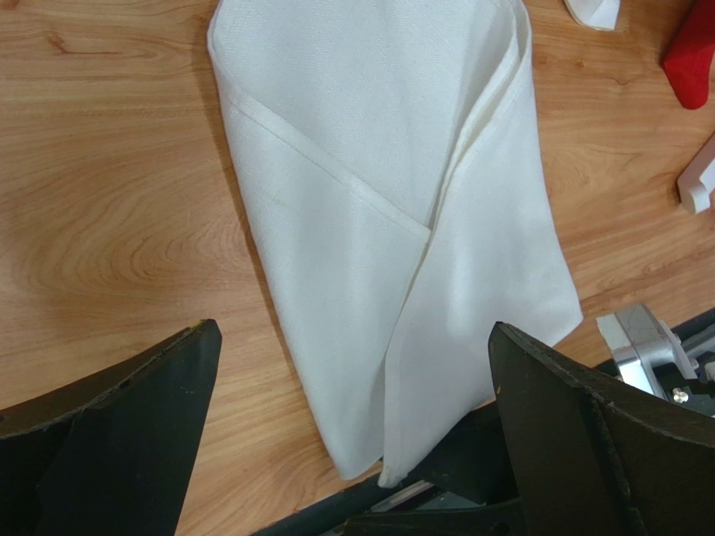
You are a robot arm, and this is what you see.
[INFO] pixel (91, 301) depth: 21 cm
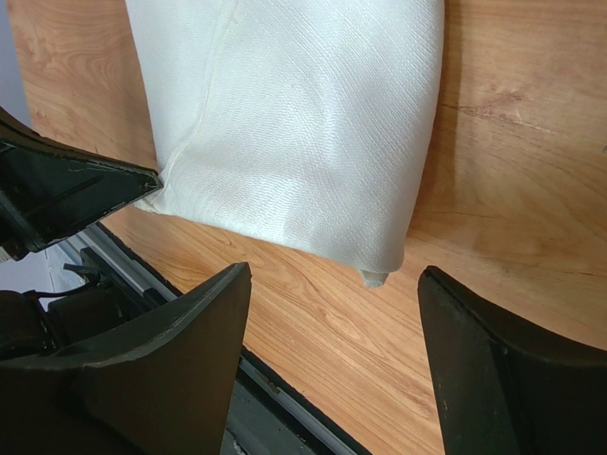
[INFO] pixel (30, 35) depth: 47 cm
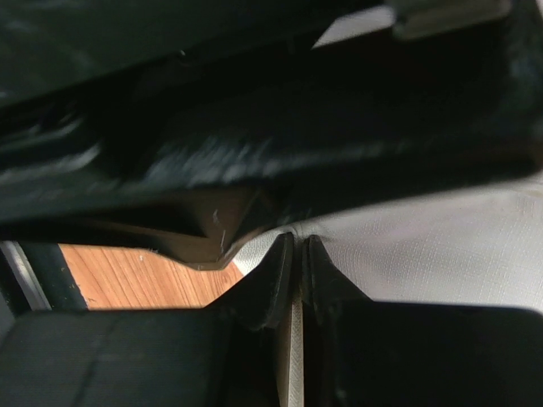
[INFO] pixel (397, 336) depth: 3 cm
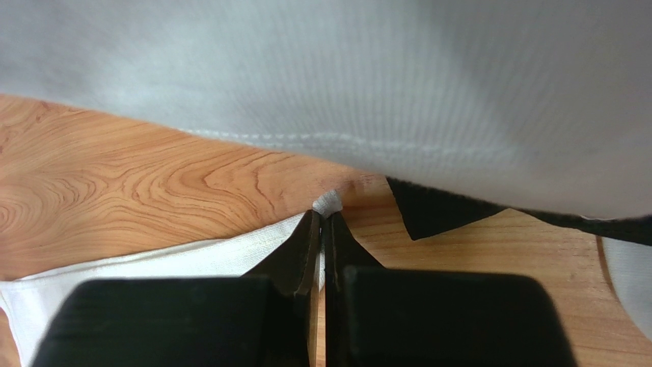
[INFO] pixel (155, 219) depth: 22 cm
